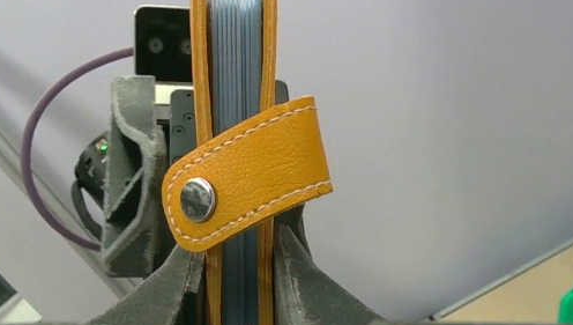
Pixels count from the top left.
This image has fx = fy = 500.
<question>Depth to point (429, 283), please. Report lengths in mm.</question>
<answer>approx. 824 millimeters</answer>
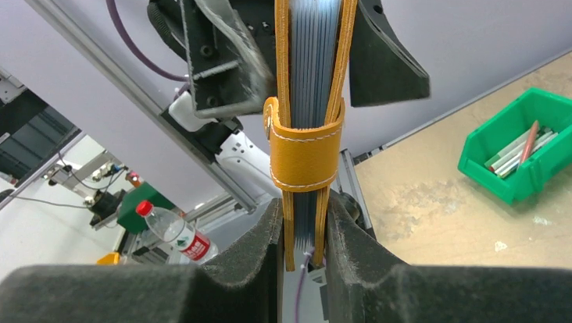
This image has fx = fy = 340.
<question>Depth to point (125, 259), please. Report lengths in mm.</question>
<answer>approx. 2861 millimeters</answer>
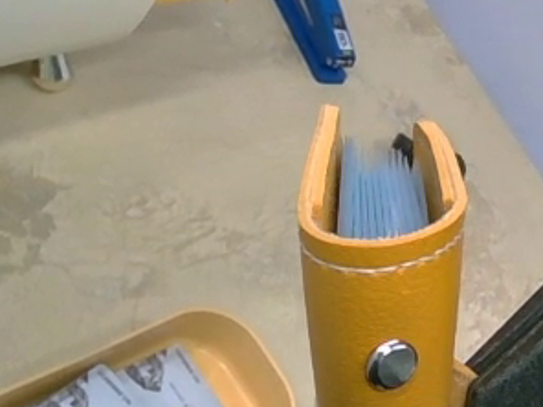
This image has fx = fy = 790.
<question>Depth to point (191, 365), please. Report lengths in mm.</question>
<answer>approx. 504 millimeters</answer>
